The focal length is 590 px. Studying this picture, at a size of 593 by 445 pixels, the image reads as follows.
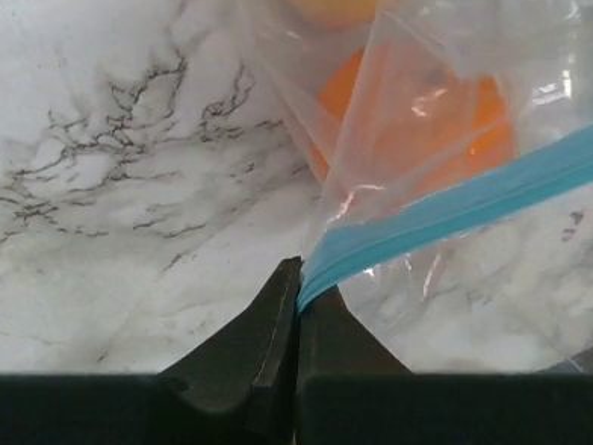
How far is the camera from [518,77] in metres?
0.280

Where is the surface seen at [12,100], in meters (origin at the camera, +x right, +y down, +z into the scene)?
(-0.104, -0.045, 0.221)

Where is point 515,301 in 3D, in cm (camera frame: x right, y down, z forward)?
(12.4, 4.5, 33.2)

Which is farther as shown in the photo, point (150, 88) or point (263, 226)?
point (263, 226)

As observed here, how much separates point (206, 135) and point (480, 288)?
0.565ft

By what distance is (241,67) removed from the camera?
244 mm

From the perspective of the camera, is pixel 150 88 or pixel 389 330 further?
pixel 389 330

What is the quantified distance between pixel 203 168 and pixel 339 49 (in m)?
0.077

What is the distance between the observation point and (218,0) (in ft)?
0.765

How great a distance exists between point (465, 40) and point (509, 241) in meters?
0.115

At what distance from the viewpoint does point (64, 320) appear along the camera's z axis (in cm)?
25.3

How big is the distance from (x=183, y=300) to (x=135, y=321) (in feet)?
0.073

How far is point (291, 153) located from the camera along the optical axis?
0.860 ft

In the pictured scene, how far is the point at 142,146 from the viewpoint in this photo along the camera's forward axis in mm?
241

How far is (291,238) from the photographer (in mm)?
275

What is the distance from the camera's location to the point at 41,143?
0.229 meters

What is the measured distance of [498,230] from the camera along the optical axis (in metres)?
0.314

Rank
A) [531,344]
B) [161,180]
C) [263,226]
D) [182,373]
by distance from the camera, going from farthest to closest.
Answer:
[531,344], [263,226], [161,180], [182,373]

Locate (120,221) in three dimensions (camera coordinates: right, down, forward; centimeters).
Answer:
(-7.2, 0.0, 24.8)

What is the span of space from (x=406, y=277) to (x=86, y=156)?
0.163 meters

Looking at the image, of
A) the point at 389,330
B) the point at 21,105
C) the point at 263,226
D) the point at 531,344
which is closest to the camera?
the point at 21,105

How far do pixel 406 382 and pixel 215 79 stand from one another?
0.223 m

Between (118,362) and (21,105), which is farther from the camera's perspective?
(118,362)
